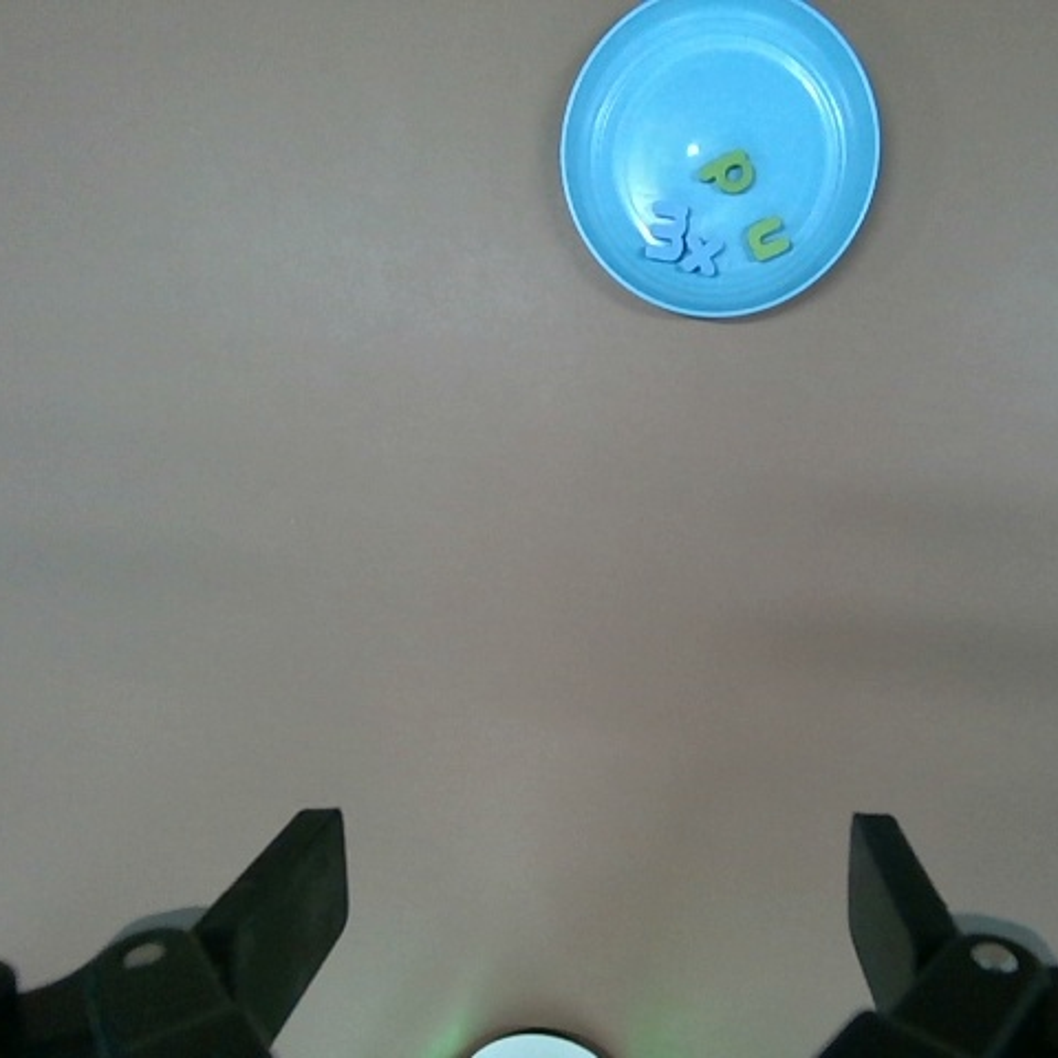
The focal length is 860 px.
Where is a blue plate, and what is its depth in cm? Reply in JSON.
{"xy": [657, 102], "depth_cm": 54.5}
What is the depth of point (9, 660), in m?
0.65
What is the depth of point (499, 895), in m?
0.67
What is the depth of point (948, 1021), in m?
0.09
